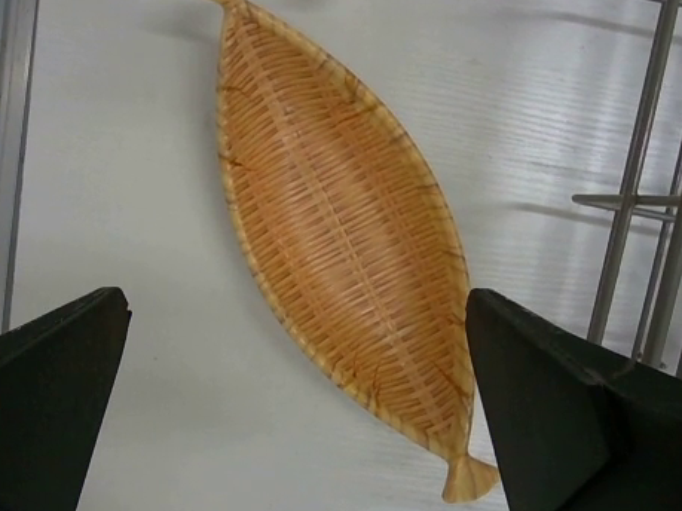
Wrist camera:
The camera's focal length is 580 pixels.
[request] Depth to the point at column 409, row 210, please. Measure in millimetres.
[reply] The depth is 315 millimetres.
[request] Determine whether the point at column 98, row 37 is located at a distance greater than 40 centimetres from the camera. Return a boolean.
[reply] False
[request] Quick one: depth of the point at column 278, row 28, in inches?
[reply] Close to 11 inches.
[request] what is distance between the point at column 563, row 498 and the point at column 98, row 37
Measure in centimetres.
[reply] 32 centimetres or so.
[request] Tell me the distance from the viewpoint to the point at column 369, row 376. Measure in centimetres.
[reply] It's about 31 centimetres away.
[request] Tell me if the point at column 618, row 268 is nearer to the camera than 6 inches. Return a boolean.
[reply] False
